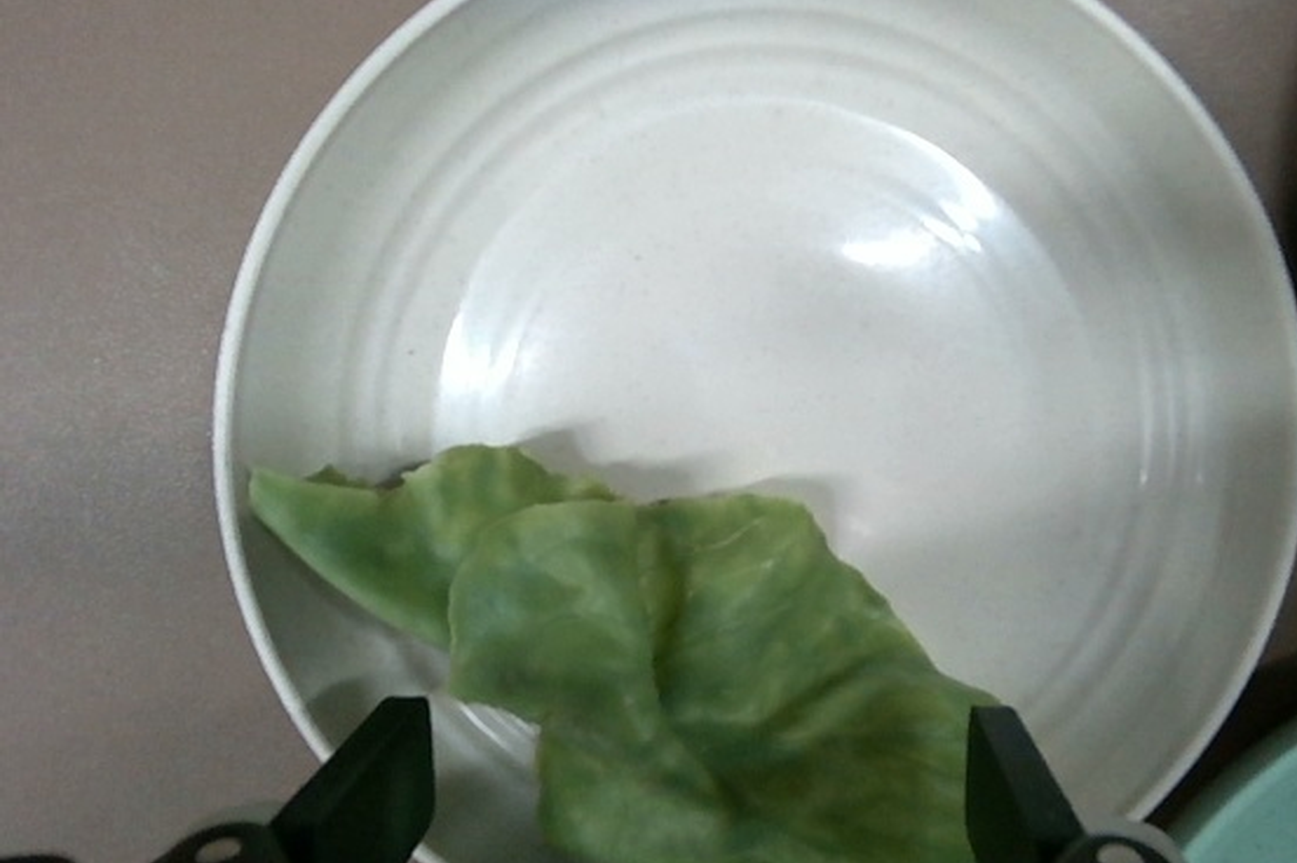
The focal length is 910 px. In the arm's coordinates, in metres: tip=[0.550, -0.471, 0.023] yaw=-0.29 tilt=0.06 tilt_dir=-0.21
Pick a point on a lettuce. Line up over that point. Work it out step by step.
Lettuce: at (707, 702)
Going straight down, the gripper lands at: (700, 747)
Gap right in the image ≈ 0.001 m
Gap up in the image ≈ 0.010 m
Image right, in the arm's axes = (cos(yaw), sin(yaw)) = (cos(-0.29), sin(-0.29)) = (0.958, -0.286)
Image up, in the arm's axes = (-sin(yaw), cos(yaw)) = (0.286, 0.958)
Move = gap right · image right + gap up · image up = 0.001 · (0.958, -0.286) + 0.010 · (0.286, 0.958) = (0.004, 0.009) m
Target = tip + move = (0.550, -0.471) + (0.004, 0.009) = (0.554, -0.462) m
Distance to move = √(0.004² + 0.009²) = 0.010 m
Already lined up (within 0.02 m)? 0.010 < 0.02, so yes
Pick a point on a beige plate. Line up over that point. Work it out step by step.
Beige plate: at (308, 254)
Going straight down, the gripper lands at: (700, 747)
Gap right in the image ≈ -0.066 m
Gap up in the image ≈ 0.090 m
Image right, in the arm's axes = (cos(yaw), sin(yaw)) = (cos(-0.29), sin(-0.29)) = (0.958, -0.286)
Image up, in the arm's axes = (-sin(yaw), cos(yaw)) = (0.286, 0.958)
Move = gap right · image right + gap up · image up = -0.066 · (0.958, -0.286) + 0.090 · (0.286, 0.958) = (-0.037, 0.105) m
Target = tip + move = (0.550, -0.471) + (-0.037, 0.105) = (0.513, -0.366) m
Distance to move = √((-0.037)² + 0.105²) = 0.111 m
Already lined up (within 0.02 m)? 0.111 ≥ 0.02, so no
